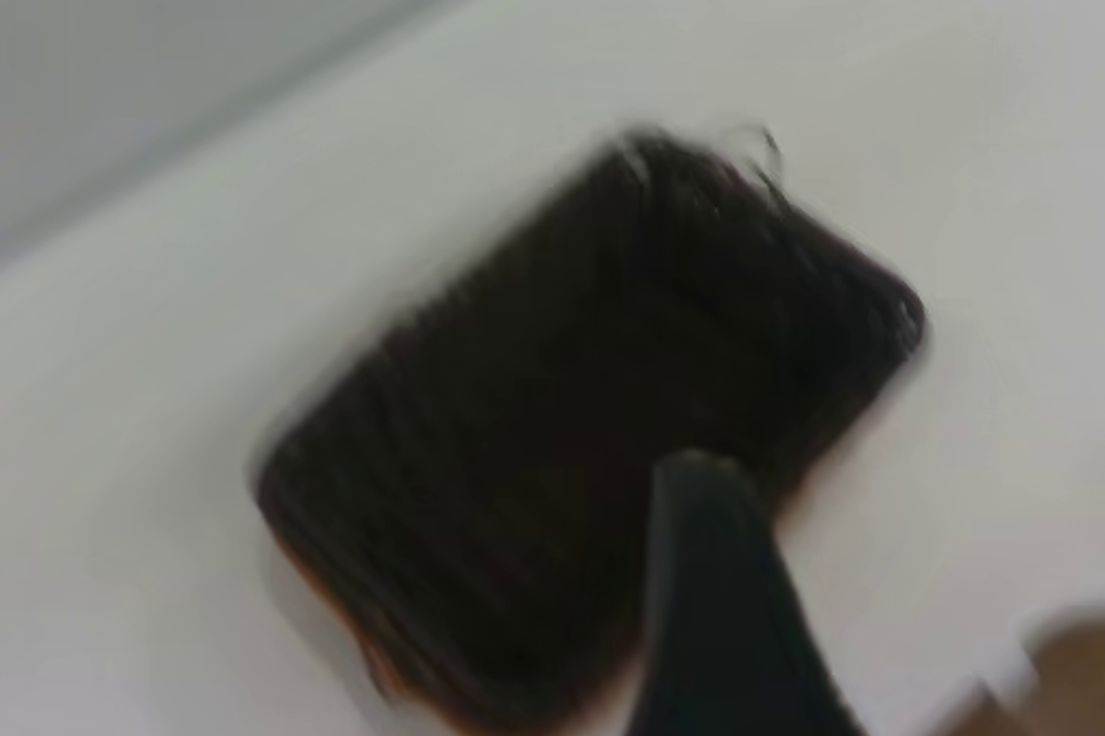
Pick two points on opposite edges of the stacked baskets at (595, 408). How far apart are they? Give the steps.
Physical size ≈ 31.9 cm
Edge pixels: (361, 642), (796, 208)
Size in pixels = sqrt((796 - 361)^2 + (642 - 208)^2) = 614 px
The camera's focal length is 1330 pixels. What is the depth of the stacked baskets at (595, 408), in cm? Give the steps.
Distance = focal length * physical size / size in pixels = 1330 * 31.9 / 614 = 69.1 cm
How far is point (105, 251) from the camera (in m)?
0.877
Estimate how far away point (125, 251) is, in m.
0.876
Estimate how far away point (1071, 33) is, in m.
0.950
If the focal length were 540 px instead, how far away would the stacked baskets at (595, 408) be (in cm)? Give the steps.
Distance = focal length * physical size / size in pixels = 540 * 31.9 / 614 = 28.1 cm
